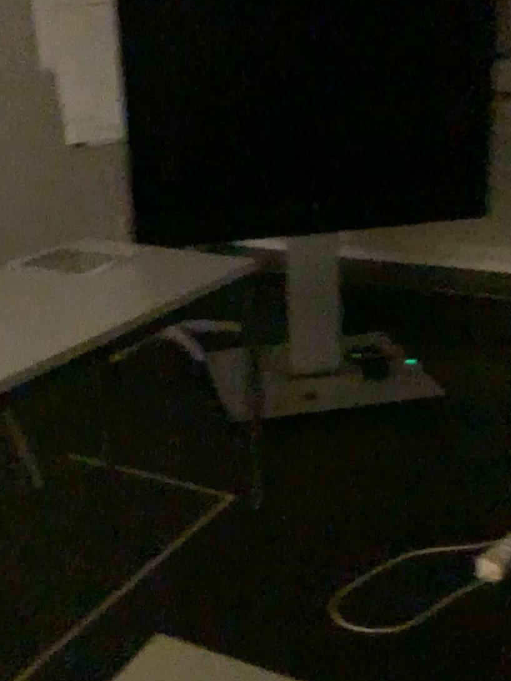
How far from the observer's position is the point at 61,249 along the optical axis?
2.77 metres

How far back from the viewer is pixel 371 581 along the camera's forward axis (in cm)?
247

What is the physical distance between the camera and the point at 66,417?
11.3 ft

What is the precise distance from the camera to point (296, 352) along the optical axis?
3.88m

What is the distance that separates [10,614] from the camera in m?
2.43

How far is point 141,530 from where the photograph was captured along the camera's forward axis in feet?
9.04

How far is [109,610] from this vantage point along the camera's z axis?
2435 millimetres

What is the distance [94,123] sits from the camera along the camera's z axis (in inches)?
142
